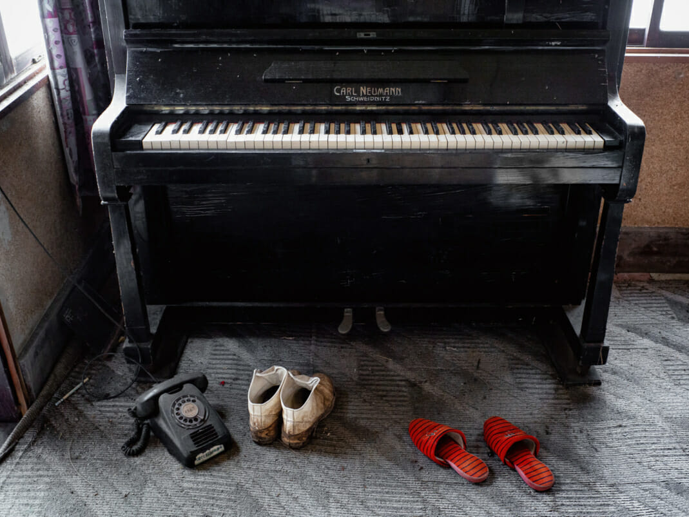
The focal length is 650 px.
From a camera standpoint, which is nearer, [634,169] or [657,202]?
[634,169]

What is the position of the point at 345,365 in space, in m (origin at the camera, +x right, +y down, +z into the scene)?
(0.00, 0.38, 2.32)

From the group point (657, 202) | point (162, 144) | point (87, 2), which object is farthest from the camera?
point (657, 202)

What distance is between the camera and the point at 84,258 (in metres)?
2.58

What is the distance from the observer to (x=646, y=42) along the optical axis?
2.50 m

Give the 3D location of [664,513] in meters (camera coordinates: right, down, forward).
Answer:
(0.87, 0.69, 1.76)

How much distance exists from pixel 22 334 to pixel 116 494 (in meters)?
0.64

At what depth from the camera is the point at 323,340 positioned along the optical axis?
2.44m

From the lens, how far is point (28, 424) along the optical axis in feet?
6.75

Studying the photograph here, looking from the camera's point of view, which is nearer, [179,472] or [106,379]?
[179,472]

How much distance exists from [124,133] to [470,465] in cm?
137

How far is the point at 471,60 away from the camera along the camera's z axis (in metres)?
1.92

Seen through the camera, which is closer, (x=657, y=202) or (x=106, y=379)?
(x=106, y=379)

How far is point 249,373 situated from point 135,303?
0.47 m

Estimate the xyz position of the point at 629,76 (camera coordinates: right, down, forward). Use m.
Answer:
(1.09, -0.70, 2.49)

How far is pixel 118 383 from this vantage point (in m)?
2.25

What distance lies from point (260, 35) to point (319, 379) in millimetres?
1055

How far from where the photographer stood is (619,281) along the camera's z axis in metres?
2.82

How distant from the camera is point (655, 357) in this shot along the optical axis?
7.72ft

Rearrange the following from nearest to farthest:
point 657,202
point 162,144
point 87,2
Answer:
1. point 162,144
2. point 87,2
3. point 657,202

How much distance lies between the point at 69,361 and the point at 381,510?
1.25 meters

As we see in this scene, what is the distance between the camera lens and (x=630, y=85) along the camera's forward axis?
251 centimetres

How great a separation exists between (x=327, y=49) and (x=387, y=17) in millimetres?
200
